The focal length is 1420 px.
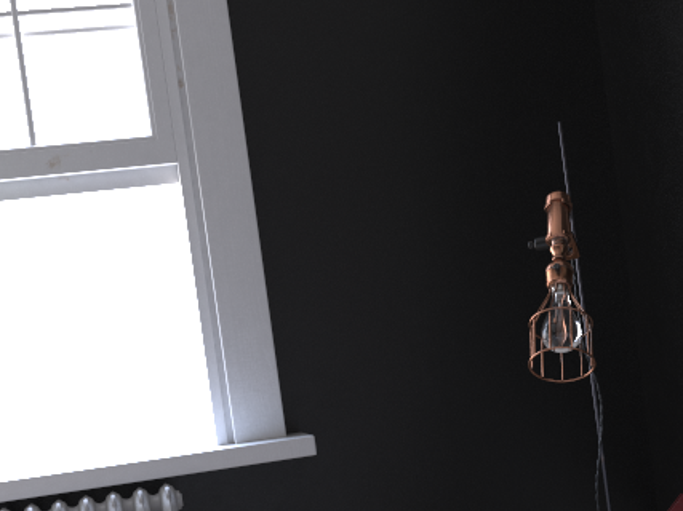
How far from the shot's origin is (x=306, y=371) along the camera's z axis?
5.11 metres

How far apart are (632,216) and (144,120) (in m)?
1.80

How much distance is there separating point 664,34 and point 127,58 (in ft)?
6.02

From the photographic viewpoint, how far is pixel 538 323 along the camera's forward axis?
5.28m

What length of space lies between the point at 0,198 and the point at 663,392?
244 cm

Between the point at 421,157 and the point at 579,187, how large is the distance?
620mm

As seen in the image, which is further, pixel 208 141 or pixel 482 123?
pixel 482 123

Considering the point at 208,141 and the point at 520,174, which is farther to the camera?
the point at 520,174

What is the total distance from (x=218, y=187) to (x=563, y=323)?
1666mm

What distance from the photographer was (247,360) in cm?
494

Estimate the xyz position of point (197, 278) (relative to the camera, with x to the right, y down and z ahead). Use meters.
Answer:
(-0.49, 0.08, 4.97)

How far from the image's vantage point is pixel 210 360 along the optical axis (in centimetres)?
495

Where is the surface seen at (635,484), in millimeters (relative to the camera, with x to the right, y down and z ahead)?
(1121, 872, 5293)

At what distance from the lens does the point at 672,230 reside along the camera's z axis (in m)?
4.90

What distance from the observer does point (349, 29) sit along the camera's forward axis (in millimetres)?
5246

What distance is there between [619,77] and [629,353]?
1032mm

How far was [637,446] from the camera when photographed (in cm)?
531

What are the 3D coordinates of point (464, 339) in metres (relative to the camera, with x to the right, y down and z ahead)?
(0.46, 0.31, 5.23)

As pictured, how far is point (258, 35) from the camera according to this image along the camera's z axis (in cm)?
519

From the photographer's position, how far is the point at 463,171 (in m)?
5.28

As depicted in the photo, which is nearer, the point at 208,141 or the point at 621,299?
the point at 208,141
